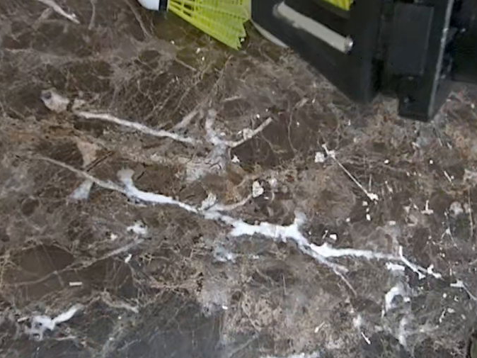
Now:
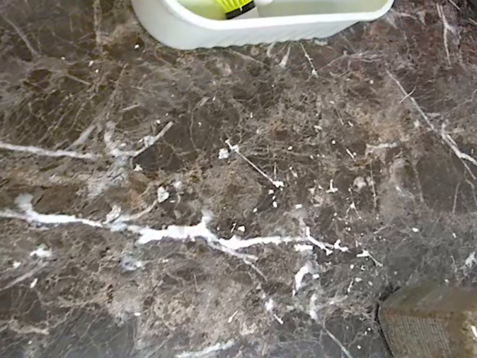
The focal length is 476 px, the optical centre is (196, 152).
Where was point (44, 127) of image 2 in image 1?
[150, 106]
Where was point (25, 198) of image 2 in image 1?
[127, 173]
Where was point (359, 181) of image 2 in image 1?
[455, 207]
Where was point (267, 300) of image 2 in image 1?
[355, 317]
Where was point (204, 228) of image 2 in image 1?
[295, 230]
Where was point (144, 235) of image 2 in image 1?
[237, 227]
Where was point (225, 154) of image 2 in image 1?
[321, 158]
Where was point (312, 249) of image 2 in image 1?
[404, 270]
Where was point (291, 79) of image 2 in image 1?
hidden
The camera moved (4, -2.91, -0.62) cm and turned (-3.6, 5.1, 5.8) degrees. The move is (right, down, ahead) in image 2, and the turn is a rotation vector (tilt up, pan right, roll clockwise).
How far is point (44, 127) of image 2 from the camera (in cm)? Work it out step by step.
In image 1: (150, 106)
Lens distortion: small
Corrected for the turn = (150, 106) rotated by (3.6, -5.1, -5.8) degrees = (100, 82)
Disparity in x = 100 − 44 = 56 px
Pixels from centre = 100 − 196 = -96 px
Depth = (focal length × move right − pixels from centre × move ahead) / disparity = (476 × 4 − (-96) × (-0.62)) / 56 = (1904 − 59.52) / 56 = 1844.48 / 56 = 32.9 cm
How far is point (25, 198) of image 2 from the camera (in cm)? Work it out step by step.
In image 1: (127, 173)
Lens distortion: small
Corrected for the turn = (127, 173) rotated by (3.6, -5.1, -5.8) degrees = (84, 152)
Disparity in x = 84 − 25 = 59 px
Pixels from centre = 84 − 196 = -112 px
Depth = (focal length × move right − pixels from centre × move ahead) / disparity = (476 × 4 − (-112) × (-0.62)) / 59 = (1904 − 69.44) / 59 = 1834.56 / 59 = 31.1 cm
